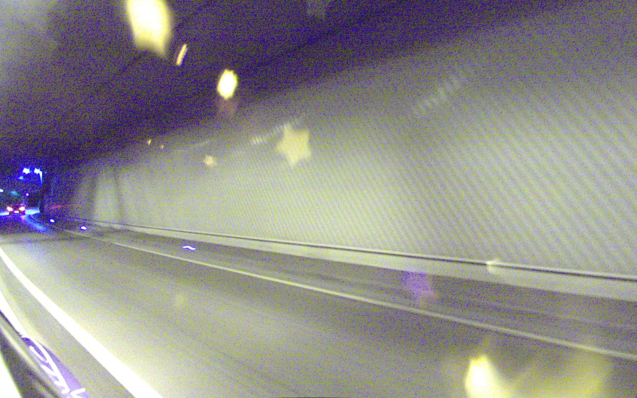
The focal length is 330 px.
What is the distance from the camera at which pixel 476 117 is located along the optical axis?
5069 mm

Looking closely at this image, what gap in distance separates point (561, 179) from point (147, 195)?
13712mm

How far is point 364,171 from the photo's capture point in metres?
6.43

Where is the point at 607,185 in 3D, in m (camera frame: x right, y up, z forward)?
(3.64, 0.14, 4.10)

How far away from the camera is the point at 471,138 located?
5.13 m

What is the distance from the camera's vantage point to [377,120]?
619cm

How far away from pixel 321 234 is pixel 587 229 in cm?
448

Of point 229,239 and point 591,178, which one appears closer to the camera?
point 591,178

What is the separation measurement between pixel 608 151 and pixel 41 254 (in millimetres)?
12319

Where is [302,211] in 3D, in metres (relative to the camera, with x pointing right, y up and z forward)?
(-0.25, -0.30, 7.57)

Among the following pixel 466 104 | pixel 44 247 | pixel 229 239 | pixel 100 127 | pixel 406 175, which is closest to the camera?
pixel 466 104

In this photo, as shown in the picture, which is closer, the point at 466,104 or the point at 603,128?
the point at 603,128

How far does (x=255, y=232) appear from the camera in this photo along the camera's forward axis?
8.87 meters

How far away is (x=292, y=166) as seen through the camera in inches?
304

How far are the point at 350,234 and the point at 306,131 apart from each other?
7.95ft

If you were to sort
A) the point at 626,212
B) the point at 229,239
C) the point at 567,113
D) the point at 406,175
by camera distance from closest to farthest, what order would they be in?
the point at 626,212 → the point at 567,113 → the point at 406,175 → the point at 229,239

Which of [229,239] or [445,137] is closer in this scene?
[445,137]

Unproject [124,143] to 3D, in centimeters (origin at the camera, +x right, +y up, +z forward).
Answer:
(-864, 242, 1517)

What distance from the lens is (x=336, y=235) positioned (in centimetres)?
697

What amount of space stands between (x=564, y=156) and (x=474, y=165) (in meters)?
1.11

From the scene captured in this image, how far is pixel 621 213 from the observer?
13.3 feet

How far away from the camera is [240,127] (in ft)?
29.6

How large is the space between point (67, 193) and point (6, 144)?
529 cm
